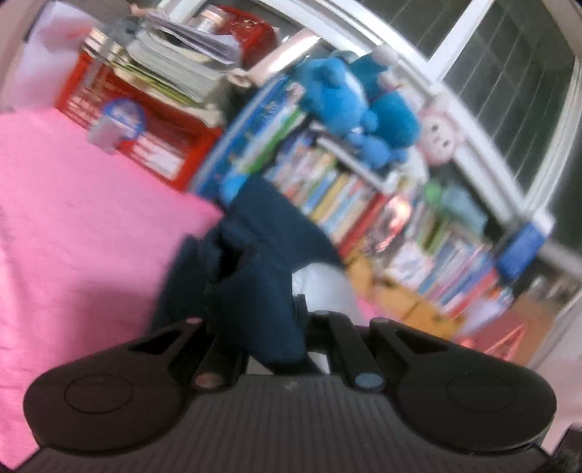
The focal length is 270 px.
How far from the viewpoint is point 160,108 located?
402 mm

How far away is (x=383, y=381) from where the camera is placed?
2.30 inches

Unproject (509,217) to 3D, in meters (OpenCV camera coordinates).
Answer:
(0.830, -0.070, 0.786)

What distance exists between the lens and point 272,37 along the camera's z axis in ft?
1.35

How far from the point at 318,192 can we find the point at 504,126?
0.89m

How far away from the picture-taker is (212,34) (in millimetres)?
346

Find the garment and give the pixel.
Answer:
[255, 277]

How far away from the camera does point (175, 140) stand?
0.43m

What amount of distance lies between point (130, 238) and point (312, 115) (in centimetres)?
39.6

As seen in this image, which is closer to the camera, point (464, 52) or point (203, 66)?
point (203, 66)

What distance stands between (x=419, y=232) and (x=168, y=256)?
602 mm

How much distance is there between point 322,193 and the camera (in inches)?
22.61

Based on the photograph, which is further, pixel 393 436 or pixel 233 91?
pixel 233 91

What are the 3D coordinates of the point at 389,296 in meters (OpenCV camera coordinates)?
(0.237, 0.146, 0.613)

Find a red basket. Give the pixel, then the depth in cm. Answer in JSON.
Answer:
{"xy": [150, 120], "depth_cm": 40.9}

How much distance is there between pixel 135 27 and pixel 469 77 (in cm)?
102.5

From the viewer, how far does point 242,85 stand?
1.379ft

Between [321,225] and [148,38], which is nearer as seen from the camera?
[148,38]

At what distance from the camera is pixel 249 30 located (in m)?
0.39
